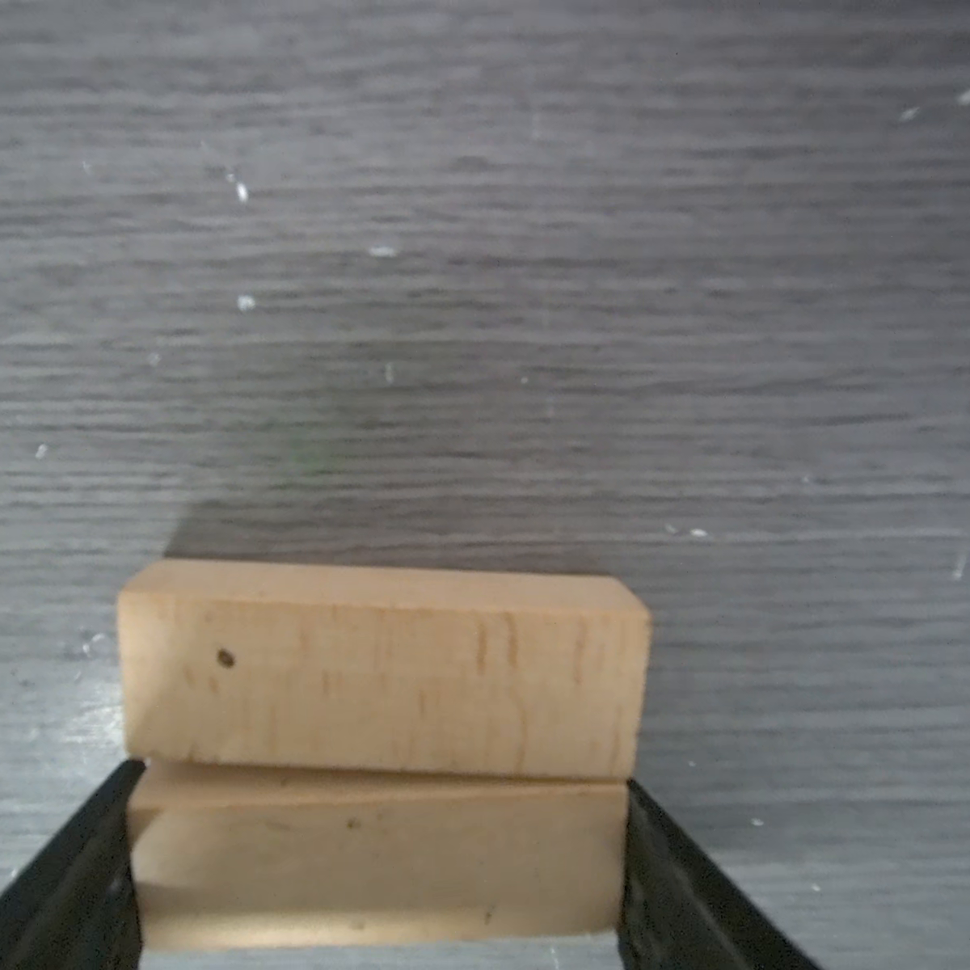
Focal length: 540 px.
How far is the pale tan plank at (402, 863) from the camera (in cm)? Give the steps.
Actual size ~ 6.9 cm
Edges: (132, 856), (623, 869)
Apparent size = sqrt((623 - 132)**2 + (869 - 856)**2) = 491 px
Depth = focal length * actual size / apparent size = 540 * 6.9 / 491 = 7.6 cm
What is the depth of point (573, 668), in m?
0.074
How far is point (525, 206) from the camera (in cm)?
7.9
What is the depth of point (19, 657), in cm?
9.2
